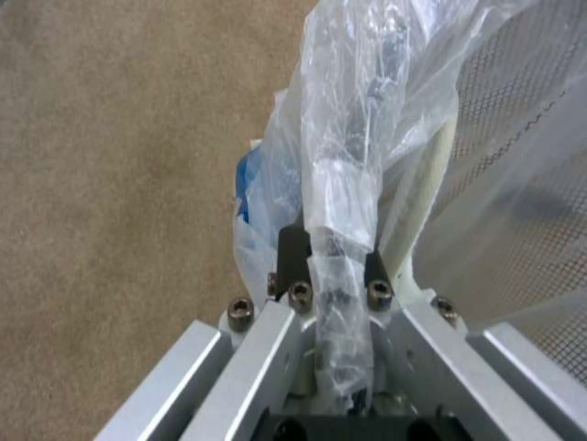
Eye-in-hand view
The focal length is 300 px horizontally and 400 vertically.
Q: Does the camera see pixel 121,310 from a shorter distance than pixel 387,377? Write 1 for yes and 0 for no.
A: 0
Q: What's the camera's distance to pixel 291,362, in centimeters?
A: Estimated at 8.9 cm.
Q: I want to know how far pixel 392,96 is from pixel 291,362. [centimeters]
A: It's about 8.3 cm.
Q: Looking at this photo, is pixel 392,96 farther from the camera than pixel 125,257? Write 1 for yes and 0 for no.
A: 0
Q: I need to know: is pixel 316,174 nearer the camera than pixel 149,29 is? Write 1 for yes and 0 for no.
A: 1
Q: How distant is pixel 387,377 from pixel 149,29, in centimeters?
A: Roughly 53.7 cm in a straight line.
